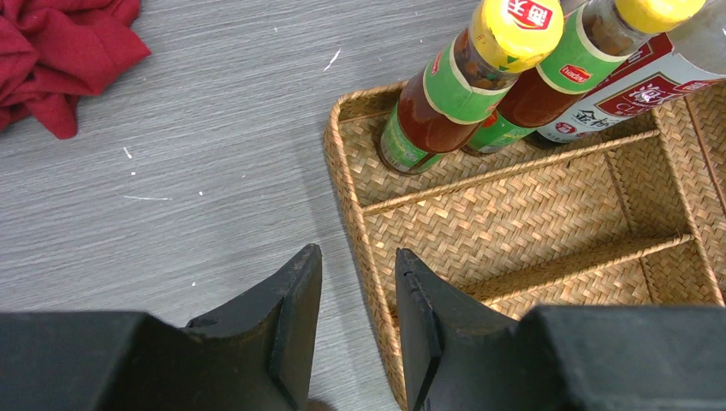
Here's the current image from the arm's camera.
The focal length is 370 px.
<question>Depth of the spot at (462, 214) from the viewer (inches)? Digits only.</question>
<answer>12.7</answer>
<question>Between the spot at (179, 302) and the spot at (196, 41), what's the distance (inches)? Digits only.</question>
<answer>8.6</answer>
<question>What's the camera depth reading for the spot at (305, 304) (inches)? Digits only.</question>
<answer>4.1</answer>
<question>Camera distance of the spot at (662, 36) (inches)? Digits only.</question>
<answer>7.3</answer>
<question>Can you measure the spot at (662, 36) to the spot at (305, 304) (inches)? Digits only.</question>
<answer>8.6</answer>
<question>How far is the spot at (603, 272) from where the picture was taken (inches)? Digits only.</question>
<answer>13.0</answer>
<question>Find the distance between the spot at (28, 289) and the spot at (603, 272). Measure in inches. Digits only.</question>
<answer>18.7</answer>
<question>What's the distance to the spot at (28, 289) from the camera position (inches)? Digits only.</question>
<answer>11.0</answer>
